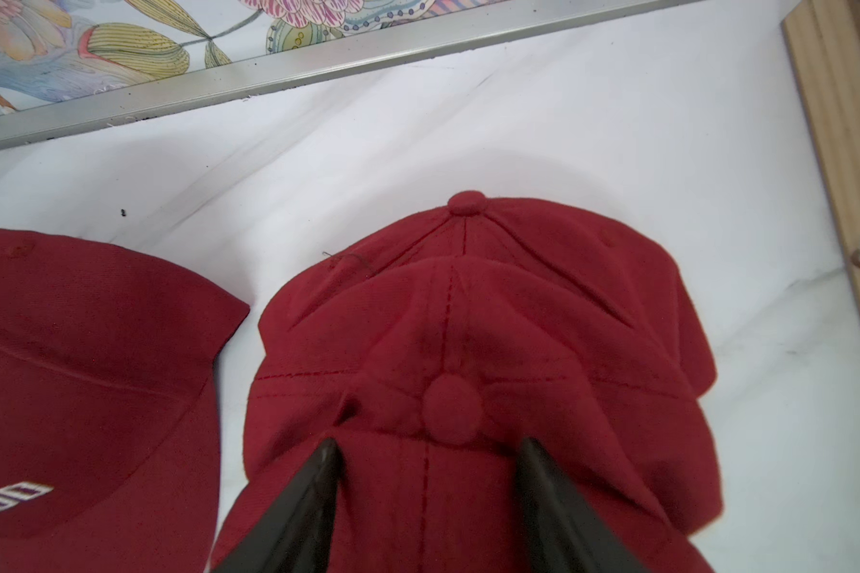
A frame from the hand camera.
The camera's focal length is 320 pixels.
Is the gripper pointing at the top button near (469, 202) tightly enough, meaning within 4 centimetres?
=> no
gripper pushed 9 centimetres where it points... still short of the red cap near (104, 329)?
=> no
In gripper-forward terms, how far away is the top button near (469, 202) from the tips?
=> 6.5 centimetres
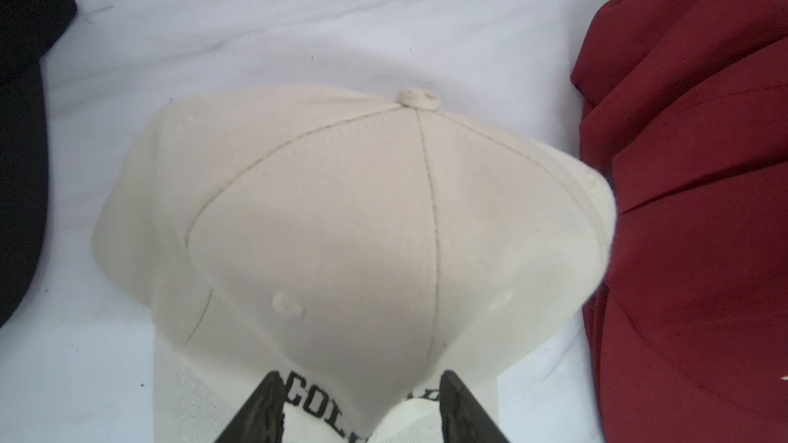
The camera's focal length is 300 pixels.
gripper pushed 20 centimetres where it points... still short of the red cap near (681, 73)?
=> no
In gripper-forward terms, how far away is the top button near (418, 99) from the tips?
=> 3.6 centimetres
